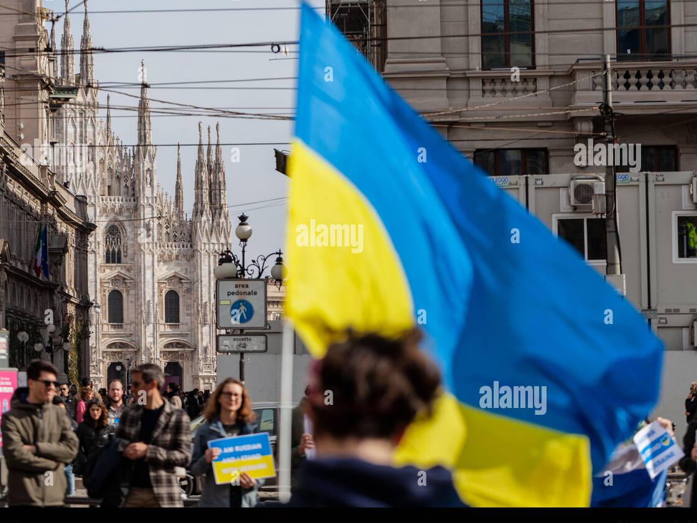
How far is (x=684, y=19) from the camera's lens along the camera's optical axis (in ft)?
75.0

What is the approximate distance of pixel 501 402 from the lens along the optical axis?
19.4ft

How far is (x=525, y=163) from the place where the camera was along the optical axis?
911 inches

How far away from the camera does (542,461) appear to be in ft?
19.2

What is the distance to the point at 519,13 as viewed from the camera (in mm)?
22950

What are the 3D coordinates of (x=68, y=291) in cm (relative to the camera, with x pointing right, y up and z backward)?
(-1615, -172, -7508)

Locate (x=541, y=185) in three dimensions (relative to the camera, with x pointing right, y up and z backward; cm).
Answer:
(308, 122, -2097)

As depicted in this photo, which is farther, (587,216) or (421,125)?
(587,216)

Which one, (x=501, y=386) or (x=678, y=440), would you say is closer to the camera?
(x=501, y=386)

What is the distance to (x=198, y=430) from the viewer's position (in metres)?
8.36

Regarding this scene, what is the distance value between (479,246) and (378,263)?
540mm

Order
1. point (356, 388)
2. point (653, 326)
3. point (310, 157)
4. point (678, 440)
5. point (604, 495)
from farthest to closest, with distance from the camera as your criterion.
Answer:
point (653, 326) → point (678, 440) → point (604, 495) → point (310, 157) → point (356, 388)

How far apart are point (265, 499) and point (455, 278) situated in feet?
18.2

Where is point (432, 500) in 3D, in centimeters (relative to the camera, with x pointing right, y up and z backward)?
(27, -78, -428)

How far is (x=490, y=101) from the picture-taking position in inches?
887

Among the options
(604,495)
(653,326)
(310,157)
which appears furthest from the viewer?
(653,326)

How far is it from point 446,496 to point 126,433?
4097 mm

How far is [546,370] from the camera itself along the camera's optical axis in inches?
230

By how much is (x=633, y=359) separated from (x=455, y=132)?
16979 millimetres

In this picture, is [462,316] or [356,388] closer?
[356,388]

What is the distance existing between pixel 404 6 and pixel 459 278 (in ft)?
56.8

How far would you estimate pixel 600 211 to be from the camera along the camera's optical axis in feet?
66.4

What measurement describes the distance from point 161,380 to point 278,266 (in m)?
13.0
